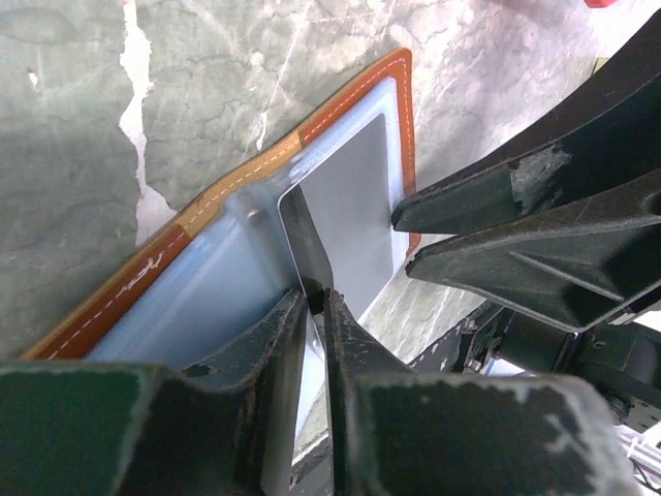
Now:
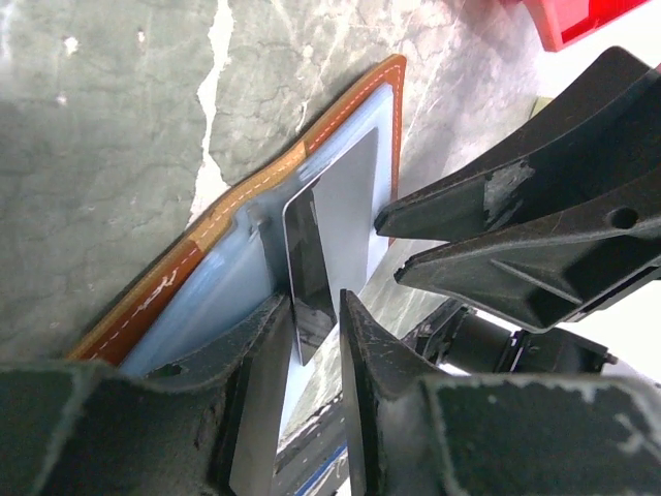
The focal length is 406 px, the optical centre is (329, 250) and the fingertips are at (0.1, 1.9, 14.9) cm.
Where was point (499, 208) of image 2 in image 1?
[534, 198]
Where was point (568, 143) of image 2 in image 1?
[610, 122]
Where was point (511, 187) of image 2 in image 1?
[545, 175]
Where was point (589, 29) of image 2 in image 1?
out of view
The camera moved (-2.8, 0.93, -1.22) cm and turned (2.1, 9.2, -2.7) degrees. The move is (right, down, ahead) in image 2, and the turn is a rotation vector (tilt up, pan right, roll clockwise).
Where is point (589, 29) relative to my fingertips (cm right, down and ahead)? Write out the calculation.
Same point in image 1: out of view, so can't triangulate
Estimated depth ≈ 25.1 cm
Right of the camera ≈ 16.3 cm
Down from the camera ≈ -13.9 cm
Offset = (right, down, depth) - fingertips = (16.3, -13.9, 25.1) - (0.1, 1.9, 14.9) = (16.2, -15.8, 10.2) cm
If I closed now, would that point be between the fingertips? no
